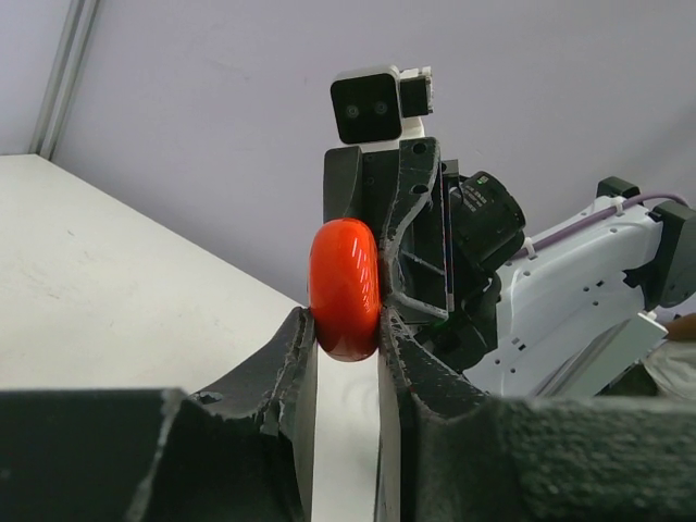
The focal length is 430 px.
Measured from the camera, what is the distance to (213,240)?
30.39 inches

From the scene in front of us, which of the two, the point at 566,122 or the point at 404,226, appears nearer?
the point at 404,226

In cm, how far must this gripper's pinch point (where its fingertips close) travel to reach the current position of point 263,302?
56.0

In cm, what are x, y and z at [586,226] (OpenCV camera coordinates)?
(22.1, -3.6, 39.2)

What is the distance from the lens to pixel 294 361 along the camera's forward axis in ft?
0.310

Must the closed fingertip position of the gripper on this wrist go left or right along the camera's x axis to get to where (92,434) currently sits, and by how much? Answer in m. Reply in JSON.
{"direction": "left", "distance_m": 0.020}

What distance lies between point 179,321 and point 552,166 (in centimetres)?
60.1

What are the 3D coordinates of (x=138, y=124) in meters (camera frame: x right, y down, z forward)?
(-0.362, -0.243, 0.730)

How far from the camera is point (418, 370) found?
90 mm

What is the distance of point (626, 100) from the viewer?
634 mm

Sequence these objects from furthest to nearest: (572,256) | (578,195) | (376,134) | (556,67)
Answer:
1. (578,195)
2. (556,67)
3. (572,256)
4. (376,134)

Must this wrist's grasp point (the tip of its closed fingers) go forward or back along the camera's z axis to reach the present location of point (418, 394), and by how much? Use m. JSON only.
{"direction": "back", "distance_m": 0.074}

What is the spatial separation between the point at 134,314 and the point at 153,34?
47.4 centimetres

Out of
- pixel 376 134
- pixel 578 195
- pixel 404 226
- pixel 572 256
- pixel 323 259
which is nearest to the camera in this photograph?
pixel 323 259

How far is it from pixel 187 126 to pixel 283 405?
74.9cm

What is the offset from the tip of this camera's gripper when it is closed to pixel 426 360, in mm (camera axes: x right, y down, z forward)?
(18, 3, -53)

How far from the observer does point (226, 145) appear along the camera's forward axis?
723mm

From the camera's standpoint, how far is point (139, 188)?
762 mm

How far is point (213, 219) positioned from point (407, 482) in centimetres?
75.3

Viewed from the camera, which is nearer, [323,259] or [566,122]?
[323,259]

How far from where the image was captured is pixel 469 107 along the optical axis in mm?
663

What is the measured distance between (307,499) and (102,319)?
460 mm

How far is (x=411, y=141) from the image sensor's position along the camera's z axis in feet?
0.785

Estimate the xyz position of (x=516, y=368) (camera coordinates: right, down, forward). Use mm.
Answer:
(173, 107, 439)

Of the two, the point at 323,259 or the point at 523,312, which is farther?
the point at 523,312

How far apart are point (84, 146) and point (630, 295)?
85.6 cm

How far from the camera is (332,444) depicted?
1.620 ft
